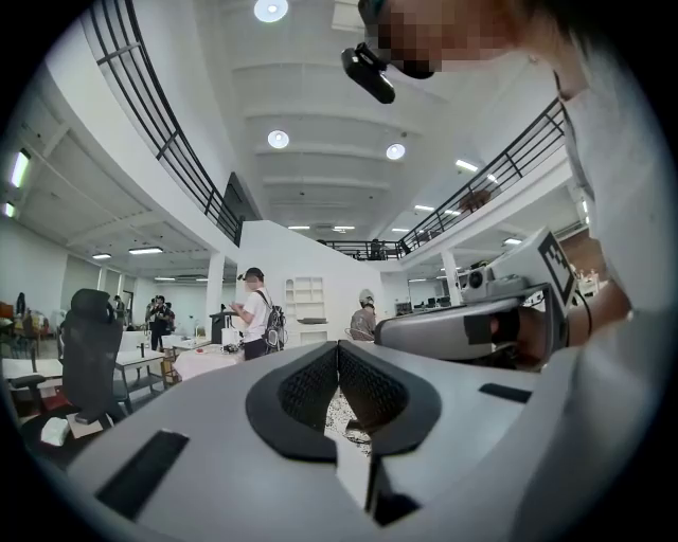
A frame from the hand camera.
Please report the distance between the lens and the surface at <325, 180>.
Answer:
19.0 feet
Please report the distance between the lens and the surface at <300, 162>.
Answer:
16.3 feet
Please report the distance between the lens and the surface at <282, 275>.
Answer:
13.0 feet
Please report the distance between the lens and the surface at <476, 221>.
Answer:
10.3 feet
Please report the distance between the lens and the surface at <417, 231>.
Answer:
20.1 feet
